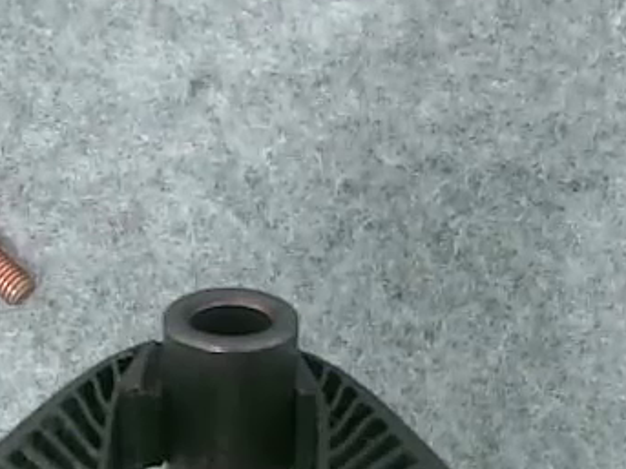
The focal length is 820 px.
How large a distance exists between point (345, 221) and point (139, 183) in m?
0.059

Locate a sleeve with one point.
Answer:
[229,345]

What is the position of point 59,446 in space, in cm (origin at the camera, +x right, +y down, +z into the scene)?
(-3.2, 2.7, 10.3)

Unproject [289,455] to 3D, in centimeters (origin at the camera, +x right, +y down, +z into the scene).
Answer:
(-0.4, 3.4, 12.5)

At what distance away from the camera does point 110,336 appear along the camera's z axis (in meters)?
0.222

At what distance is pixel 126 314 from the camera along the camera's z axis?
223mm

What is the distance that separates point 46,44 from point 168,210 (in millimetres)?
64

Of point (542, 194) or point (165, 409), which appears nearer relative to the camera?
point (165, 409)

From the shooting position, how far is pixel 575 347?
0.727ft

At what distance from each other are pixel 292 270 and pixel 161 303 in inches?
1.47

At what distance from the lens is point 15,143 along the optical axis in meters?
0.234

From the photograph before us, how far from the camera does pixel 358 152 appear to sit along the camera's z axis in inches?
9.20

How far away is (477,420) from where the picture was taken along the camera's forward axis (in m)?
0.217

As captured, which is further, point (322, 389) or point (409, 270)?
point (409, 270)

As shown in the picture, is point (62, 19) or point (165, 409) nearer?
point (165, 409)

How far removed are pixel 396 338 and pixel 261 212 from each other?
51mm

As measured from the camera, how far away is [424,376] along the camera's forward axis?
8.65 inches

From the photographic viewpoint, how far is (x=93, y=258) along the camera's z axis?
227 millimetres
